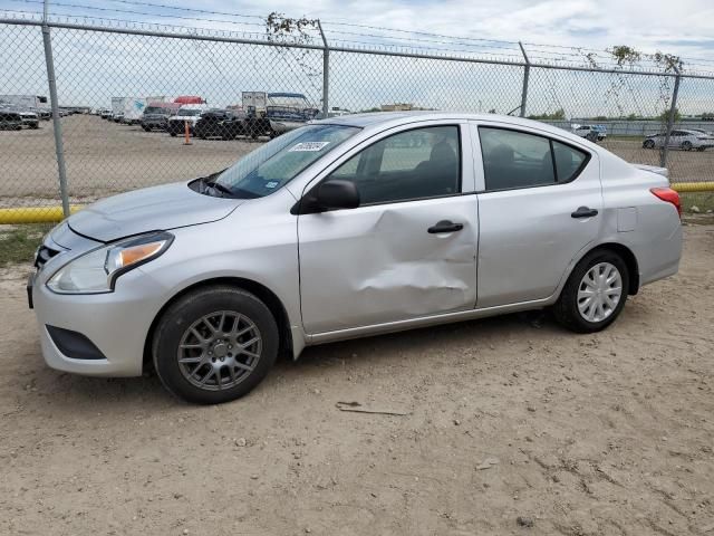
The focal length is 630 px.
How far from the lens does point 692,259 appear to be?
705 centimetres

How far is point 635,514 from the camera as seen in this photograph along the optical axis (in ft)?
8.84

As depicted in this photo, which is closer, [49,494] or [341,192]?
[49,494]

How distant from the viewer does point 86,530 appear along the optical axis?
8.34 feet

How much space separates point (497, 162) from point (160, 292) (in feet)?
7.74

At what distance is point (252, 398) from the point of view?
12.1ft

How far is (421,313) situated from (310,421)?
1053 millimetres

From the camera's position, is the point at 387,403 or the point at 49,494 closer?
the point at 49,494

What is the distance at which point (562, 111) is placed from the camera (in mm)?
9547

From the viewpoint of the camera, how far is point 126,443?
3.20m

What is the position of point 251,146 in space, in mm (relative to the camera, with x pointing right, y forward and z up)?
(-1719, 10250, 1974)

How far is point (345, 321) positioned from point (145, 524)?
164 centimetres

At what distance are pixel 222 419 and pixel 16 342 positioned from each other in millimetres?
1954

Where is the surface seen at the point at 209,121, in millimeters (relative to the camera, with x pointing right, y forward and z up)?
(-3067, 13039, 3043)

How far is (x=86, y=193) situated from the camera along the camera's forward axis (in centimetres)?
1112

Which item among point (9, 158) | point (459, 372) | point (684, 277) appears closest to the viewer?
point (459, 372)

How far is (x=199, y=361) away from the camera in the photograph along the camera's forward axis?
3.45 m

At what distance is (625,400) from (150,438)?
2.70 meters

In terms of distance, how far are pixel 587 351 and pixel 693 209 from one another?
708 cm

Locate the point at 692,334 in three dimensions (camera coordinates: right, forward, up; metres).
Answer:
(2.56, 4.80, -0.51)

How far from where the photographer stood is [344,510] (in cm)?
270

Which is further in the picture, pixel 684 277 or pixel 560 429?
pixel 684 277

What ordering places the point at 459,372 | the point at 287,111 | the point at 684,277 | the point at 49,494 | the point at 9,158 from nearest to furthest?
the point at 49,494, the point at 459,372, the point at 684,277, the point at 287,111, the point at 9,158
